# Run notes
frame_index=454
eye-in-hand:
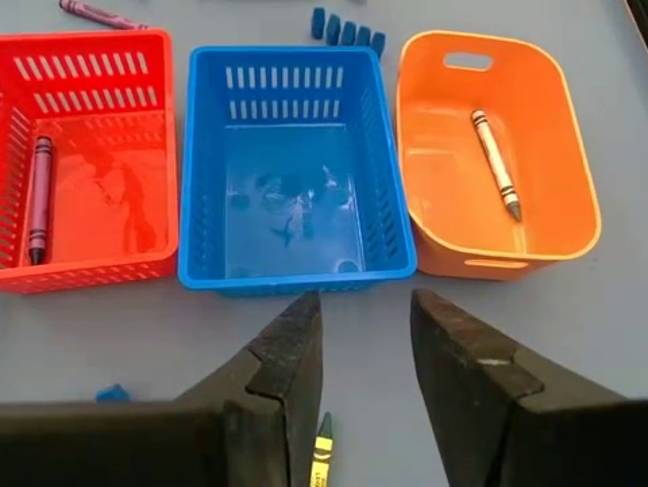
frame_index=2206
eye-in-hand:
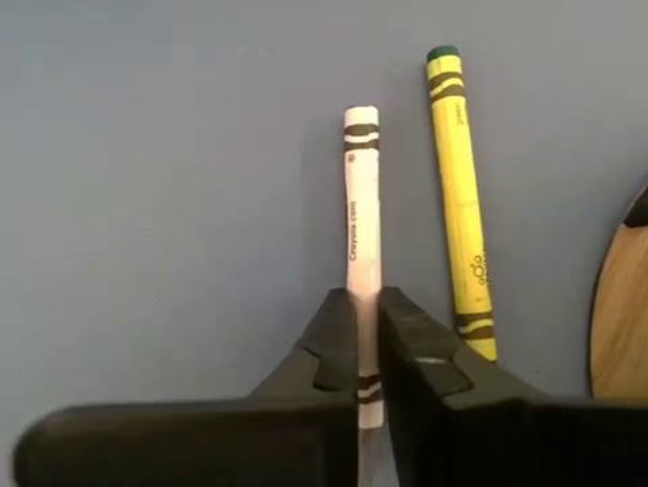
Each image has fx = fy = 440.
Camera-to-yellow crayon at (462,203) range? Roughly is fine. The yellow crayon at (462,203) has a depth from the camera of 0.11m.
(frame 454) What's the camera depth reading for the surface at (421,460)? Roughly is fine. The z-distance from the camera to the surface at (421,460) is 0.23m.
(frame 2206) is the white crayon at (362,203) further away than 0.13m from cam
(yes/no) no
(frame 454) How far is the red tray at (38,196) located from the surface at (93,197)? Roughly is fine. A straight line from the red tray at (38,196) to the surface at (93,197) would be 0.03m long.
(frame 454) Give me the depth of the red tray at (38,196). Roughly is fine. From where the picture was taken, the red tray at (38,196) is about 0.26m away.
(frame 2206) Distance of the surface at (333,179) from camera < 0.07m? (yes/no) no
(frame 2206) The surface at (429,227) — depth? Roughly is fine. The depth of the surface at (429,227) is 0.11m.
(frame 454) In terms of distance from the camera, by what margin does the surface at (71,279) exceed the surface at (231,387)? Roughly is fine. The range offset of the surface at (71,279) beyond the surface at (231,387) is 0.16m.
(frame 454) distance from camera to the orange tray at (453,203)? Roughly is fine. The distance between the lens and the orange tray at (453,203) is 0.29m.
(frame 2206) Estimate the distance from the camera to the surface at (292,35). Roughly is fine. Along the camera's viewing axis, the surface at (292,35) is 0.11m out.
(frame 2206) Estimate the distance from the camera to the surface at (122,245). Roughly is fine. The range from the camera to the surface at (122,245) is 0.11m.
